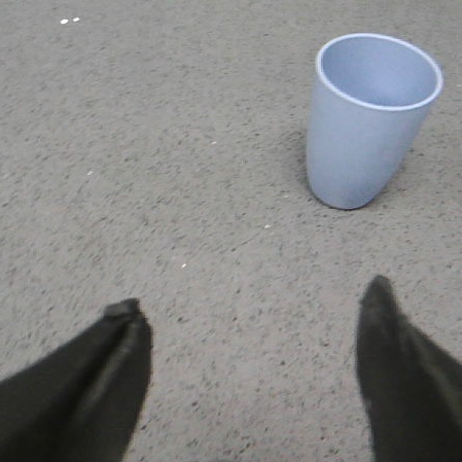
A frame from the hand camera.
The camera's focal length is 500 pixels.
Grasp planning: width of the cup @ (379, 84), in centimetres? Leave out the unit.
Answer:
6.8
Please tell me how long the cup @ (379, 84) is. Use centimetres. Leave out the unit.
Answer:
11.7
